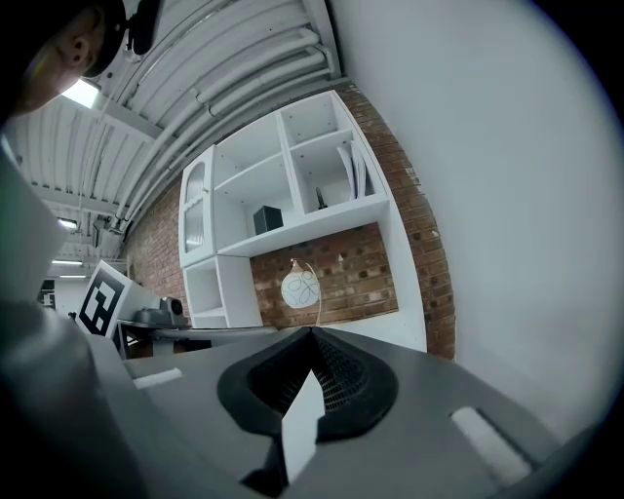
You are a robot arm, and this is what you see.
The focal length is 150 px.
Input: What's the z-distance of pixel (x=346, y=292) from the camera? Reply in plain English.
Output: The distance between the lens and pixel (x=346, y=292) is 71.5 cm.
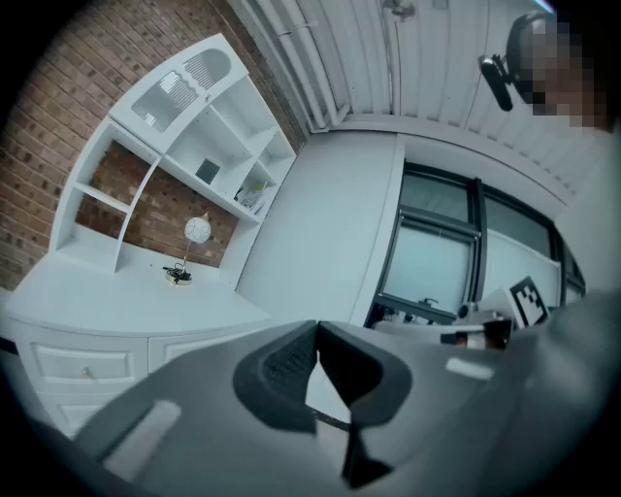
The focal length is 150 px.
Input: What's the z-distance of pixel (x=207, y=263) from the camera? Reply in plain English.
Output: The distance between the lens and pixel (x=207, y=263) is 96.9 cm.
